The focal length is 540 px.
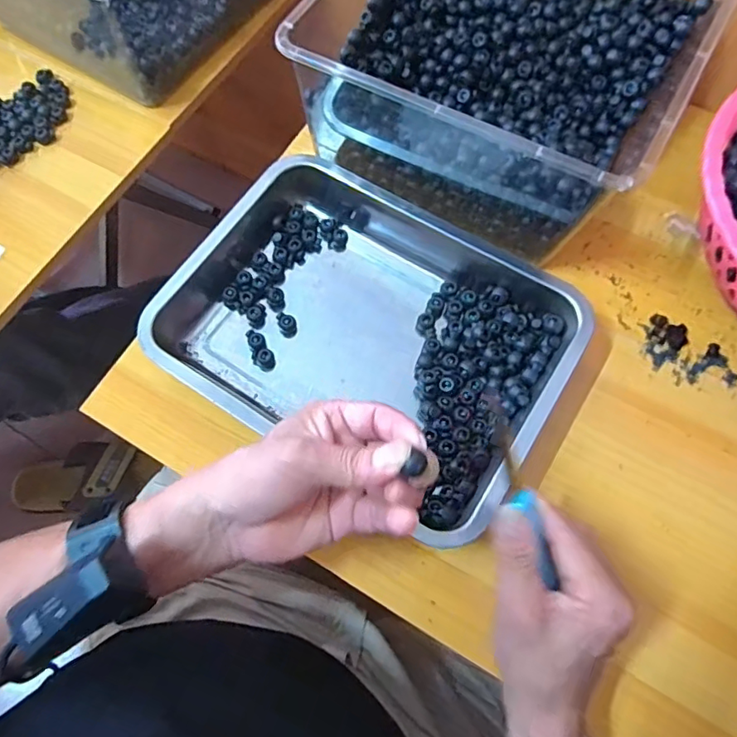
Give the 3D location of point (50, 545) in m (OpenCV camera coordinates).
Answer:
(-0.191, 0.106, 0.304)

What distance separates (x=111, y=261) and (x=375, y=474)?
0.76 metres

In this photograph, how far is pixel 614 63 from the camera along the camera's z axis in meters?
0.51

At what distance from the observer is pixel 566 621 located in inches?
12.57

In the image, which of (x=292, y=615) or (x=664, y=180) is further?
(x=664, y=180)

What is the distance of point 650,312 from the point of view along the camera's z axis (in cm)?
50.5

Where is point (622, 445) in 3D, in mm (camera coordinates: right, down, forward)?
(202, 62, 462)

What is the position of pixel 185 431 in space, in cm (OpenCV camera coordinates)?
(-15.5, 5.3, 43.9)

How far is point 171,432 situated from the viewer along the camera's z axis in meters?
0.44

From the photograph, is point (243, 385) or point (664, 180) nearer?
point (243, 385)

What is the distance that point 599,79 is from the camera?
0.52 m

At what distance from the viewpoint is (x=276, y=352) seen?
0.47m

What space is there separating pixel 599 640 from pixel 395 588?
0.15m

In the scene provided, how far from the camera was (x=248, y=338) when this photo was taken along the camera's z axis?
0.46m

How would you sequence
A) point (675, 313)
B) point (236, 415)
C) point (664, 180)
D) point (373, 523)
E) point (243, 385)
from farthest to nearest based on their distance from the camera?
point (664, 180), point (675, 313), point (243, 385), point (236, 415), point (373, 523)

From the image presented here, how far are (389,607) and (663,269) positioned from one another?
39.0cm

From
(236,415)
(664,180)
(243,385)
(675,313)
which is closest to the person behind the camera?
(236,415)

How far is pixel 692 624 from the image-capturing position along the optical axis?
16.44 inches

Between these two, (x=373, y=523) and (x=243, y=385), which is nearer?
(x=373, y=523)

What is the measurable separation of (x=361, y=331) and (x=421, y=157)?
0.517 ft

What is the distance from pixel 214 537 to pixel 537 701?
206 mm

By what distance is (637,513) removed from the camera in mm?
441

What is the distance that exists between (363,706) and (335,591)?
0.10 m
